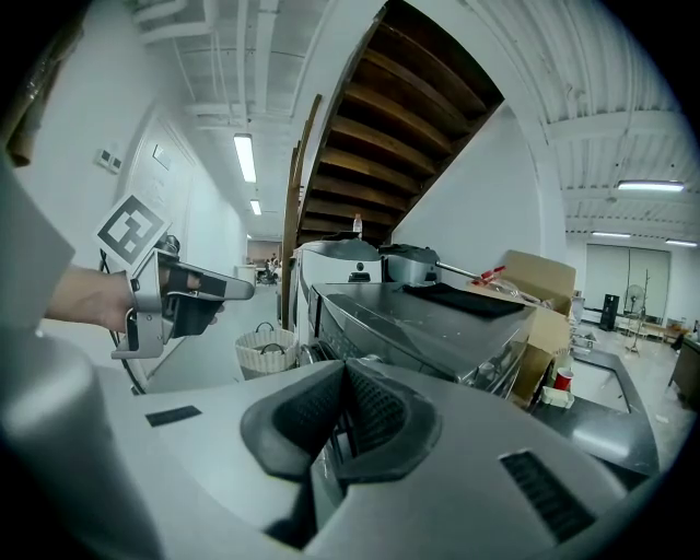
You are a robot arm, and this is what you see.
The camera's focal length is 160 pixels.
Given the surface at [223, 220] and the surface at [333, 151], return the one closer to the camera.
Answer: I'd say the surface at [333, 151].
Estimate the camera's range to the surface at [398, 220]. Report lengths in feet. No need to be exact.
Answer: Its depth is about 7 feet.
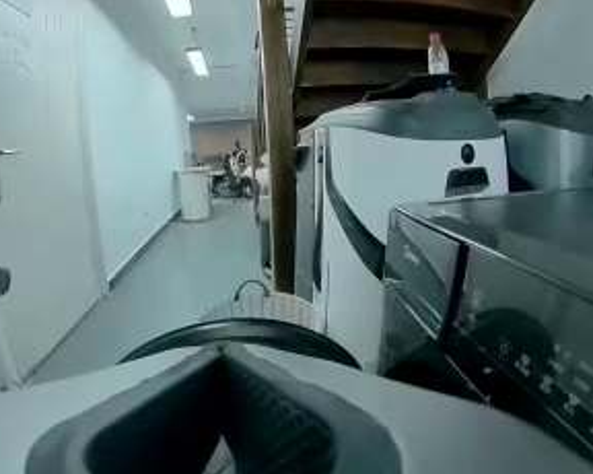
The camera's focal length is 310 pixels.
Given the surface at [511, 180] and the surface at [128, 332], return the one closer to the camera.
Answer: I'd say the surface at [511, 180].
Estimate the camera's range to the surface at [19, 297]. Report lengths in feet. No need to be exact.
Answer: Its depth is about 3 feet.
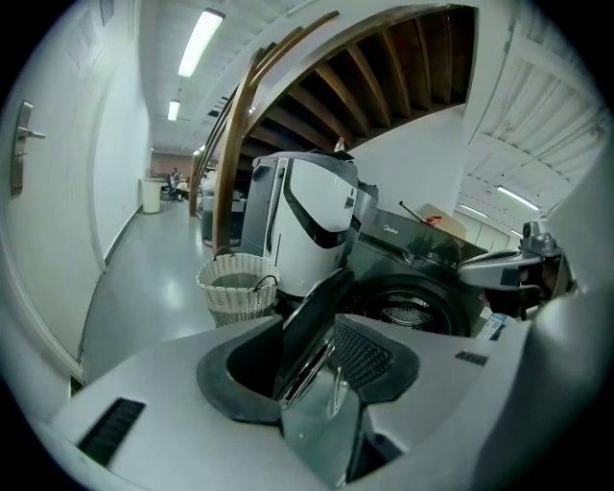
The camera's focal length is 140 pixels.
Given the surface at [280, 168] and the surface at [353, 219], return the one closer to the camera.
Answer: I'd say the surface at [280, 168].
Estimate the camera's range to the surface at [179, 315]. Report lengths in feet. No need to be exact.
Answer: Its depth is about 2 feet.
